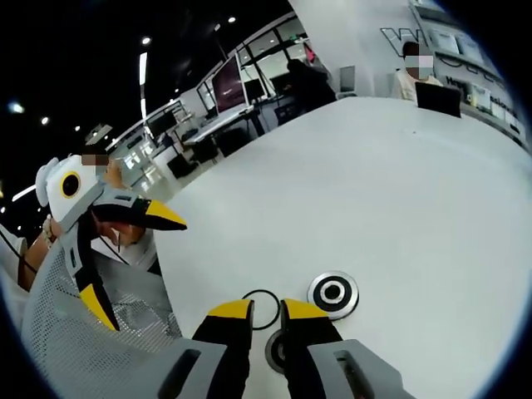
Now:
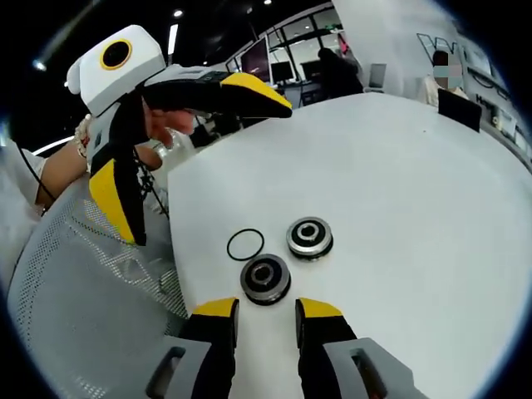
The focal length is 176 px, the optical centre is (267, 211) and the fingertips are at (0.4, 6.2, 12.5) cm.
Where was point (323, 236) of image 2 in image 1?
[350, 295]
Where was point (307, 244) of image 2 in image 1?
[335, 307]
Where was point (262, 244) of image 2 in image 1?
[279, 308]
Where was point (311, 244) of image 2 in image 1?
[338, 307]
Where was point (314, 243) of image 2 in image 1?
[342, 306]
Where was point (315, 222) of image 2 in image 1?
[338, 278]
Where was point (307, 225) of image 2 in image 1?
[330, 284]
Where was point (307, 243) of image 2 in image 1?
[335, 307]
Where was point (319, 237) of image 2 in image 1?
[346, 297]
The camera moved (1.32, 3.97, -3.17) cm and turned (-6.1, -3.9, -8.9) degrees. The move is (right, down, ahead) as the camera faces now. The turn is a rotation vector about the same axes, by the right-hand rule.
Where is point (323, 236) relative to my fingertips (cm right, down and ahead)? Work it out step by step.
Match in image 1: (350, 295)
Lens distortion: too large to triangulate
Depth by eye: about 15.0 cm
Right of the camera: about 5.0 cm
Down from the camera: about 2.2 cm
From the fingertips = (right, down, depth) - fingertips = (5.0, 2.2, 15.0) - (0.4, 6.2, 12.5) = (4.6, -4.0, 2.5) cm
Between the fingers? no
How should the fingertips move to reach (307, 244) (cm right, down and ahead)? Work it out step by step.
Match in image 1: (335, 307)
Lens distortion: too large to triangulate
Depth by eye: about 14.8 cm
Right of the camera: about 3.5 cm
Down from the camera: about 2.9 cm
From the fingertips = (right, down, depth) - fingertips = (3.5, 2.9, 14.8) - (0.4, 6.2, 12.5) = (3.1, -3.3, 2.3) cm
Between the fingers? no
